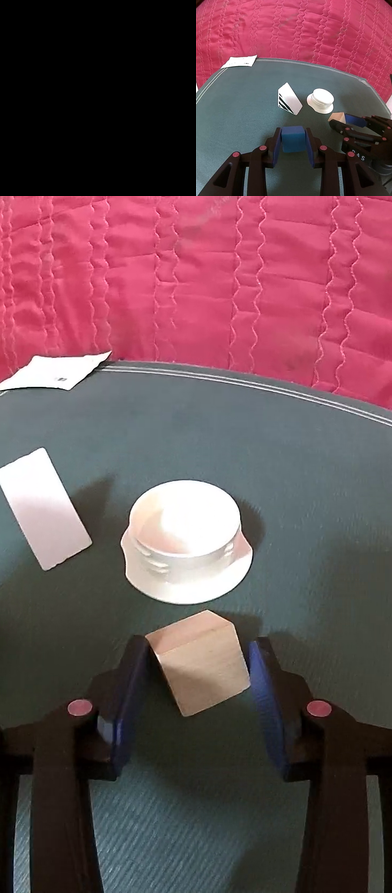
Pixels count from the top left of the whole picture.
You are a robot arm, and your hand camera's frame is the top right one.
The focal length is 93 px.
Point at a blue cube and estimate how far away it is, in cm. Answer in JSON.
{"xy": [293, 138], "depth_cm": 11.0}
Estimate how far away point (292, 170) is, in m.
0.107
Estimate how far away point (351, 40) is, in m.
0.308
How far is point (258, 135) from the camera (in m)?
0.136
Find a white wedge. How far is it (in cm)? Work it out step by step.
Pixel: (289, 98)
Endpoints: (279, 88), (296, 115)
Apparent span = √((296 - 279)² + (115 - 88)²) = 32 px
Actual span ≈ 6.0 cm
Distance = focal length × actual span / apparent span = 93 × 6.0 / 32 = 17.4 cm
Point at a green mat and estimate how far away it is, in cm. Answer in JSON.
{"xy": [233, 98], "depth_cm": 18.3}
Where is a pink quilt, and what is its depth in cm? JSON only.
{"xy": [301, 30], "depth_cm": 30.4}
